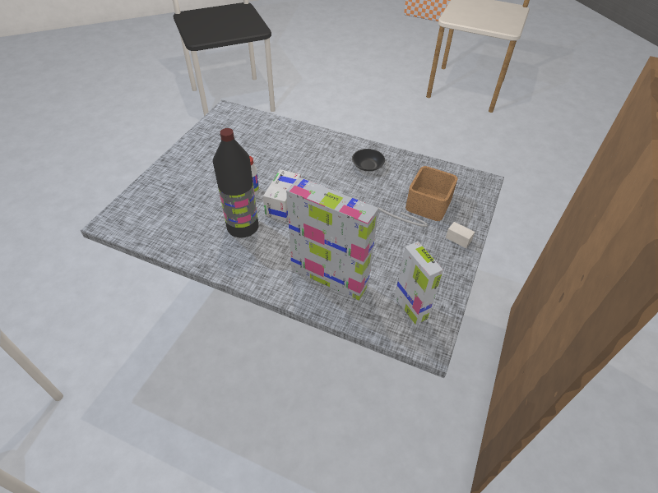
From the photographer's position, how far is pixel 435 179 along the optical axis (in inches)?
54.51

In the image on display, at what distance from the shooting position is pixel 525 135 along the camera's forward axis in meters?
2.659

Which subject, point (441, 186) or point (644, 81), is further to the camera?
point (441, 186)

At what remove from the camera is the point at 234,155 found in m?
1.097

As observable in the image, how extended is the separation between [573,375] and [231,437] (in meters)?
1.086

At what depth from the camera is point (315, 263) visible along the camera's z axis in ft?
3.737

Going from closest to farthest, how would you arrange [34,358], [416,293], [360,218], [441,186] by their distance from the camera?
1. [360,218]
2. [416,293]
3. [441,186]
4. [34,358]

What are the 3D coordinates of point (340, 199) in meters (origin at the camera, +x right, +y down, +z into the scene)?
(0.023, -0.099, 0.993)

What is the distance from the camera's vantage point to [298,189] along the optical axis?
1011mm

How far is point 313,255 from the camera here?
44.06 inches

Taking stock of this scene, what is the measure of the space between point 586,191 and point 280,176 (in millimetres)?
833

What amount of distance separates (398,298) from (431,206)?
31.0 cm

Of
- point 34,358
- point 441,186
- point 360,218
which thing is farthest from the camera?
point 34,358

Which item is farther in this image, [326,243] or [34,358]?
[34,358]

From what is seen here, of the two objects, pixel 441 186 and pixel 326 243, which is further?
pixel 441 186

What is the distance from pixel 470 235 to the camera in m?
1.252

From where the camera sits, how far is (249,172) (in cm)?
115.0

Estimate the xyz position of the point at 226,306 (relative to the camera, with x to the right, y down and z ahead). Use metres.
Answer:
(-0.404, 0.239, 1.869)

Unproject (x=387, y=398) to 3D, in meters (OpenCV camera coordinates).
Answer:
(0.203, 0.526, 1.633)

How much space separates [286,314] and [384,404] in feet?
2.210

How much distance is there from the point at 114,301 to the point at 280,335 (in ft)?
2.238

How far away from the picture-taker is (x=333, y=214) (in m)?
0.984

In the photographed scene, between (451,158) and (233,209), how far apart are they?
162.9 centimetres
